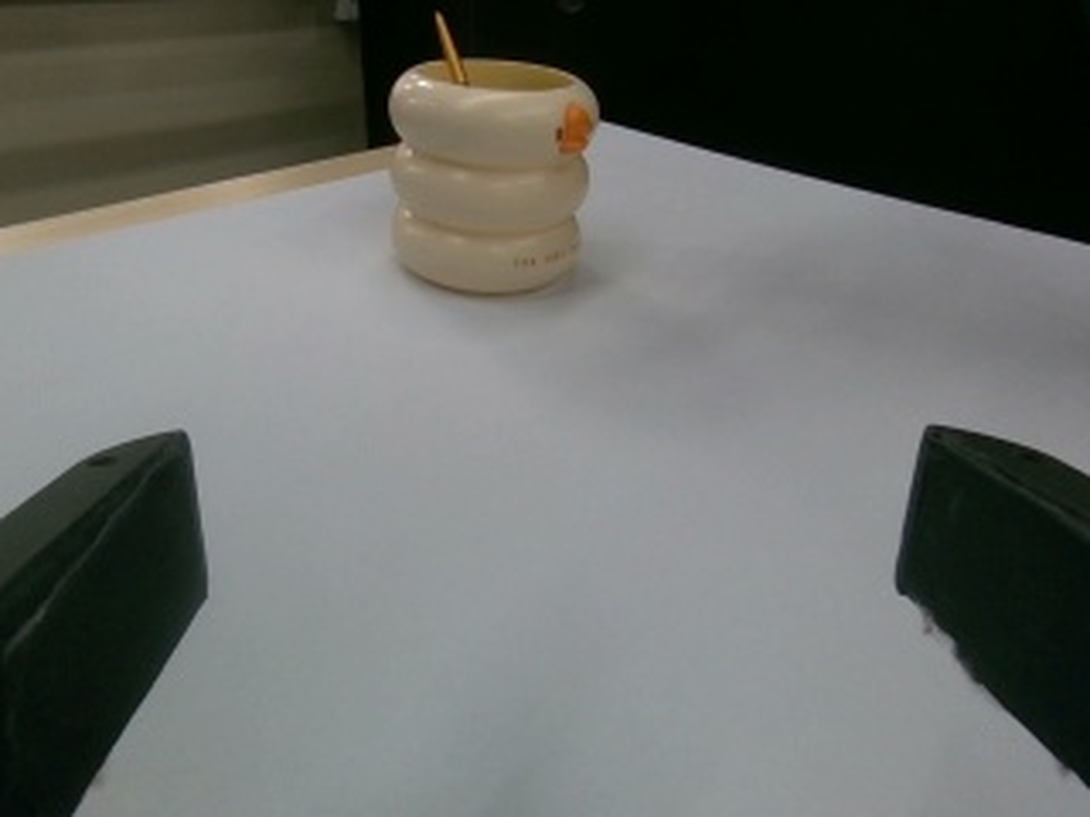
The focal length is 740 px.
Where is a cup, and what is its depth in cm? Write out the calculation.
Pixel: (488, 161)
Opposite edges: (393, 175), (587, 175)
Apparent size = 587 − 393 = 194 px
Real size ≈ 9.5 cm
Depth = focal length × real size ÷ apparent size = 740 × 9.5 ÷ 194 = 36.2 cm
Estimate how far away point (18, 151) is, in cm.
132.9
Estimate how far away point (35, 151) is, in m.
1.347
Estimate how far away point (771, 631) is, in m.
0.210
